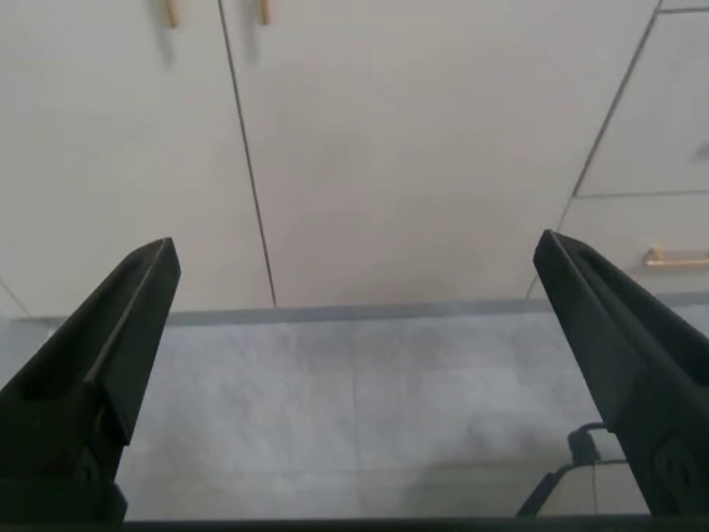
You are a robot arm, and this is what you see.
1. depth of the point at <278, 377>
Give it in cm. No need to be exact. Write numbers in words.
Eighty-six centimetres.
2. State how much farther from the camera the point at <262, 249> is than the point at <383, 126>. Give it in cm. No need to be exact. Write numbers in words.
Fifteen centimetres.
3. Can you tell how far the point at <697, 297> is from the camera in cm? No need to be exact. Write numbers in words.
Ninety-four centimetres.
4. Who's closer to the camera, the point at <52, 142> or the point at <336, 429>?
The point at <52, 142>.
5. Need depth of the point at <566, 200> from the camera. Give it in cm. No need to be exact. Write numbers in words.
Sixty-five centimetres.
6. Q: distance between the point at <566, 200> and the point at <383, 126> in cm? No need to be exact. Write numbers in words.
Twenty-eight centimetres.
